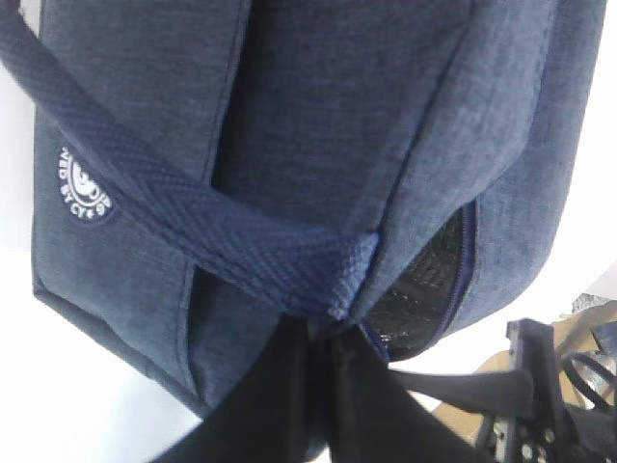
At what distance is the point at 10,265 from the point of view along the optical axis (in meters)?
0.236

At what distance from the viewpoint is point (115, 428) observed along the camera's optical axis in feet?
0.892

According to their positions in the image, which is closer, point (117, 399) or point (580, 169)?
point (117, 399)

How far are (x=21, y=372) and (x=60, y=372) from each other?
0.018m

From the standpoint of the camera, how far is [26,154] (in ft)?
0.765

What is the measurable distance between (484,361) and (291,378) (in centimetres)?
40.8

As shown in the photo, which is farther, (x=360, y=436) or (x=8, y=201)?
(x=8, y=201)

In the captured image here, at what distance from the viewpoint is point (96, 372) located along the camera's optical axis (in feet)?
0.862

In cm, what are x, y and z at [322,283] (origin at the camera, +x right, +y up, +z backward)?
(0.3, -1.4, -9.8)

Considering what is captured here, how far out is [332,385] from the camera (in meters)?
0.088

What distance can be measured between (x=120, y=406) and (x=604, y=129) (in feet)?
1.682

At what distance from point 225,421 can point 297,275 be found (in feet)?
0.114

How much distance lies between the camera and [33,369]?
24.7 cm

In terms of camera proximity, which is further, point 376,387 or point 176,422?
point 176,422

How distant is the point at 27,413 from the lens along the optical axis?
248 millimetres

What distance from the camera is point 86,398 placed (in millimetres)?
262

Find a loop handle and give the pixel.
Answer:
(194, 222)

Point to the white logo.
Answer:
(85, 188)

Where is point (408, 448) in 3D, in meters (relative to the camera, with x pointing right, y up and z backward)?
(0.013, -0.031, -0.063)
